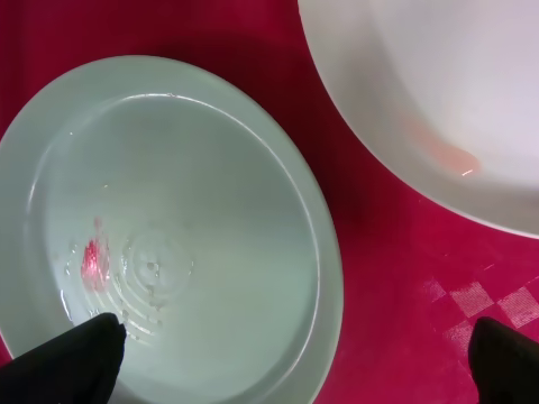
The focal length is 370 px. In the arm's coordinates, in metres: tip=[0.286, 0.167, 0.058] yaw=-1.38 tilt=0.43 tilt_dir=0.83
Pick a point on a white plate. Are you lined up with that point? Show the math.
White plate: pixel (152, 185)
Where the gripper would land: (328, 280)
Gap right in the picture ≈ -0.088 m
Gap up in the picture ≈ 0.034 m
Picture right, in the arm's axes = (cos(yaw), sin(yaw)) = (cos(-1.38), sin(-1.38)) = (0.190, -0.982)
Picture up, in the arm's axes = (-sin(yaw), cos(yaw)) = (0.982, 0.190)
Move = gap right · picture right + gap up · picture up = -0.088 · (0.190, -0.982) + 0.034 · (0.982, 0.190) = (0.017, 0.093) m
Goal = tip + move = (0.286, 0.167) + (0.017, 0.093) = (0.303, 0.260) m
Distance to move = √(0.017² + 0.093²) = 0.095 m
Lined up (within 0.02 m)? 0.095 ≥ 0.02, so no
